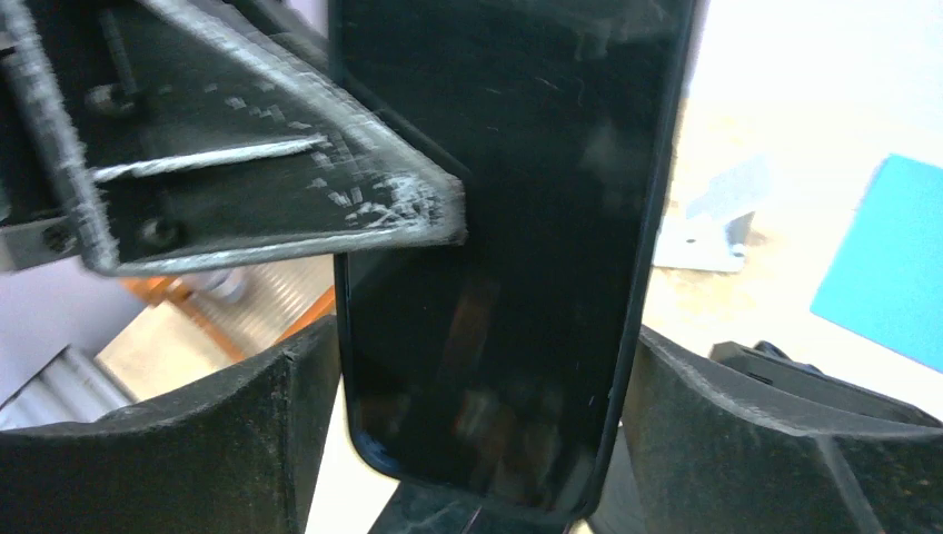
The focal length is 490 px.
I need the approach-axis distance from the fingertips to the black phone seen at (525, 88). Answer in inches. Use a full sentence.
For the fingertips to be even with the black phone, the arm must advance 0.3 inches.
how much do we shift the wrist sideways to center the fingers on the black phone
Answer in inches. Use a full sentence.
To be in line with the black phone, the fingertips should slide 0.4 inches right.
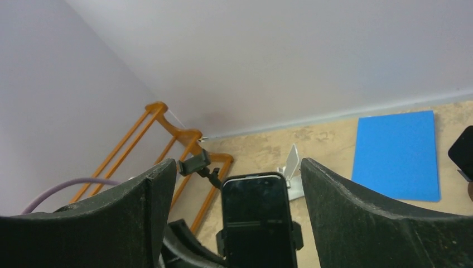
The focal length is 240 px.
I need the approach-axis distance from the fingertips to the white stand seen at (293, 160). Answer in inches. Use a full sentence.
For the fingertips to be even with the white stand, the arm must advance 9.0 inches.
how much do we shift the wrist sideways to center the fingers on the phone seen at (256, 233)
Answer in inches. Use a full sentence.
To be in line with the phone seen at (256, 233), the fingertips should slide 0.7 inches right.
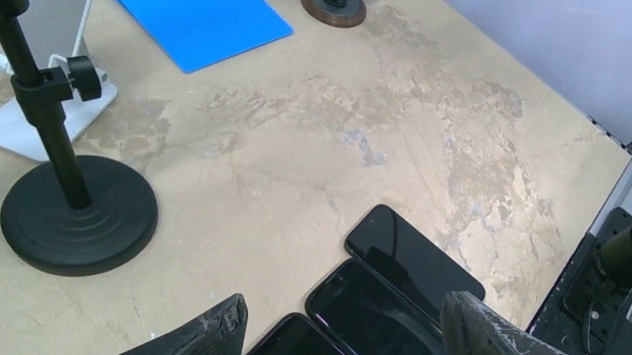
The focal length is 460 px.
I need the approach-axis distance from the fingertips to the thin dark phone seen at (384, 240). Answer in inches. Use a full sentence.
For the fingertips to be even with the thin dark phone seen at (384, 240), the arm must advance 8.6 inches.
how much do we shift the wrist sideways to center the fingers on the thin dark phone seen at (384, 240)
Answer in inches. Use a full sentence.
To be in line with the thin dark phone seen at (384, 240), the fingertips should slide 0.6 inches right.
